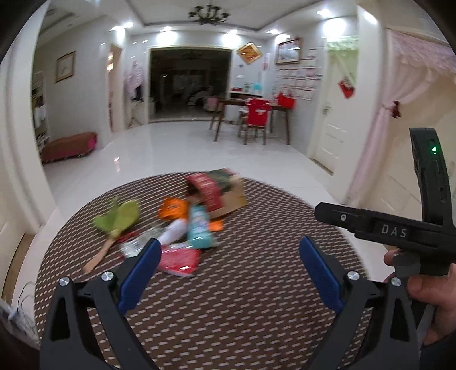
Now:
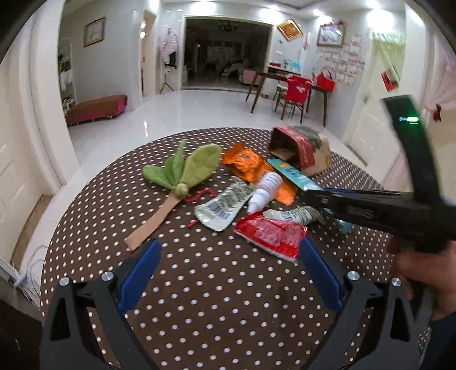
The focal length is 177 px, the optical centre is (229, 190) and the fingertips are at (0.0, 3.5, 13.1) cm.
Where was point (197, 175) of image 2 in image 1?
[124, 222]
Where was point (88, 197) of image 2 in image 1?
[62, 239]
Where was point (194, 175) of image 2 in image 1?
[122, 223]
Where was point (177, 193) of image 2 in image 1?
[112, 236]
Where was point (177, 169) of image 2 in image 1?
[112, 219]
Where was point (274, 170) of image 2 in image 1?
[184, 216]
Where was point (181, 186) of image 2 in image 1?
[114, 231]
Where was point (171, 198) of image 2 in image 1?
[110, 239]
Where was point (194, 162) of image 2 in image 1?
[121, 214]
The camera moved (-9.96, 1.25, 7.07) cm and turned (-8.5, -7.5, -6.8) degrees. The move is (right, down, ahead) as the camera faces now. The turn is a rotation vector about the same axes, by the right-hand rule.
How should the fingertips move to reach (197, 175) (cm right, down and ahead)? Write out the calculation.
Match in image 1: (124, 222)
Lens distortion: too large to triangulate
Depth by eye: about 20.2 cm
Right of the camera = (x - centre x) * depth / focal length = (197 - 229) * 20.2 / 177 = -3.7 cm
Down from the camera = (y - centre y) * depth / focal length = (175 - 190) * 20.2 / 177 = -1.7 cm
Offset = (right, down, depth) - fingertips = (-3.7, -1.7, 20.2) - (0.0, 3.5, 13.1) = (-3.7, -5.2, 7.1) cm
Between the fingers? no
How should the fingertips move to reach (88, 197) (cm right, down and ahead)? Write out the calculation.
Match in image 1: (62, 239)
Lens distortion: too large to triangulate
Depth by eye: about 18.3 cm
Right of the camera: about -19.2 cm
Down from the camera: about 0.9 cm
Offset = (right, down, depth) - fingertips = (-19.2, 0.9, 18.3) - (0.0, 3.5, 13.1) = (-19.2, -2.6, 5.2) cm
Between the fingers? no
